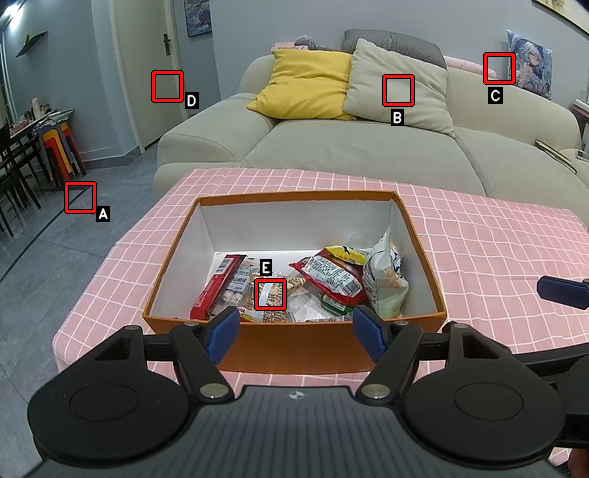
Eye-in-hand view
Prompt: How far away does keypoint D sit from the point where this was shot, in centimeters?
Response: ~218.0 cm.

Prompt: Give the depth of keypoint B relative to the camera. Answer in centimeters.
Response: ~86.7 cm.

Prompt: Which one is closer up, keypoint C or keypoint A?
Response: Keypoint C.

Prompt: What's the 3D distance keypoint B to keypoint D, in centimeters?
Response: ~233.7 cm.

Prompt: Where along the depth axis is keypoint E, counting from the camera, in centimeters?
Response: ~31.2 cm.

